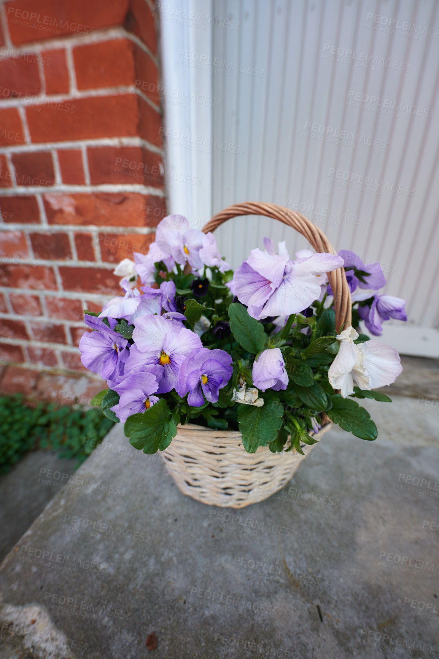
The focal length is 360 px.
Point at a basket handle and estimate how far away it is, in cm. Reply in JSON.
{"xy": [310, 237], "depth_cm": 30.9}
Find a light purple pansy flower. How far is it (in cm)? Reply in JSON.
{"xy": [281, 282], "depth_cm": 25.2}
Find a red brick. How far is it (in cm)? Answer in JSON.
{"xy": [105, 209], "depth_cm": 53.9}
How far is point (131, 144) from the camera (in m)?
0.500
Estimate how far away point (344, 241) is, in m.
0.629
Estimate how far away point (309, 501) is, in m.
0.413
